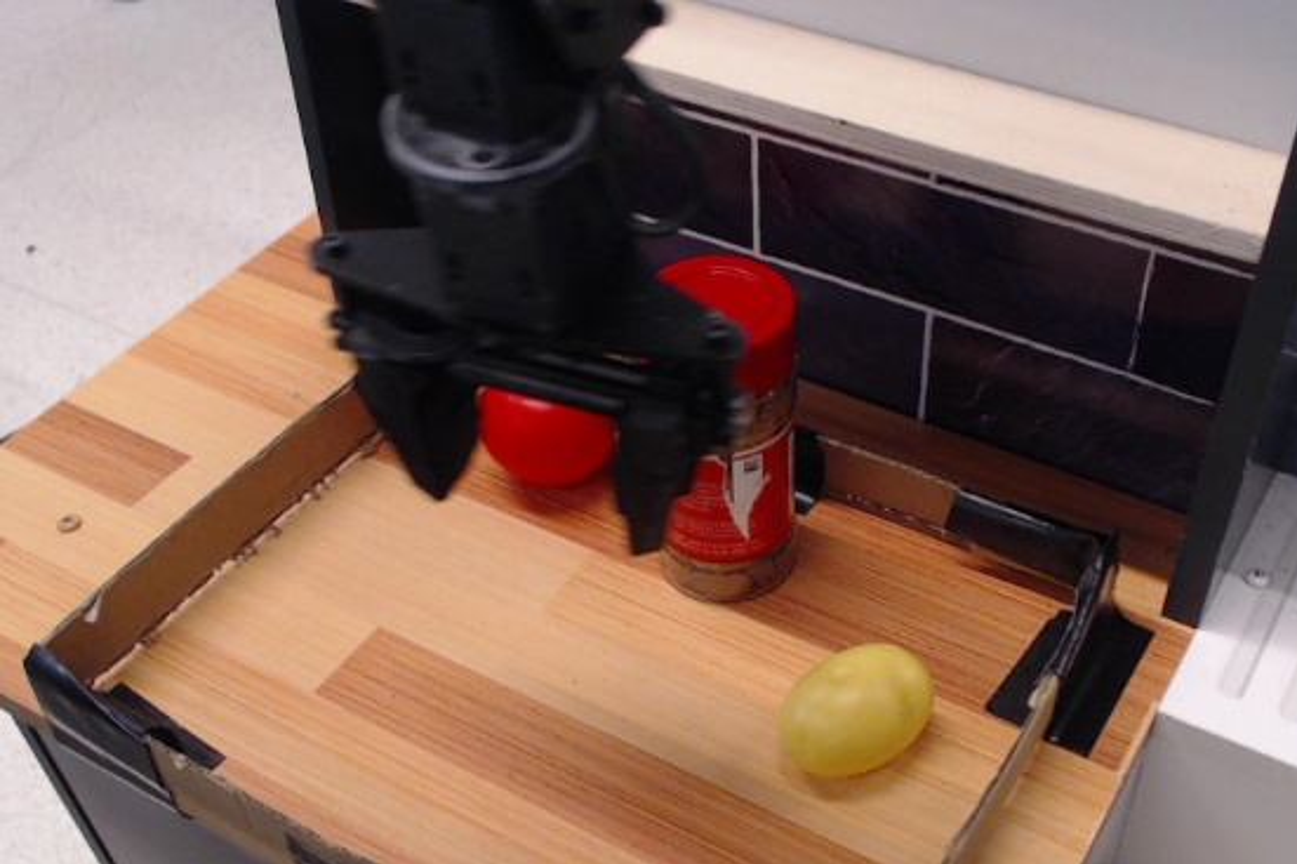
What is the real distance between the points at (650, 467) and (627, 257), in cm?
4.7
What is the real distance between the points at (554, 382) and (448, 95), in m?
0.08
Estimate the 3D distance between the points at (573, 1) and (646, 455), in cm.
10.1
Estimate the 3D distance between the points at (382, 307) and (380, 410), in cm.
2.6
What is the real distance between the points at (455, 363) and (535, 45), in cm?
9.1
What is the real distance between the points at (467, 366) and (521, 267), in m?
0.05
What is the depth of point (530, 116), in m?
0.27
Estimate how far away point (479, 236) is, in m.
0.29
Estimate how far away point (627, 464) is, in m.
0.32
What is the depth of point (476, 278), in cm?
29.8
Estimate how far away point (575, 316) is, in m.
0.31
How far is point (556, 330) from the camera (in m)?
0.30
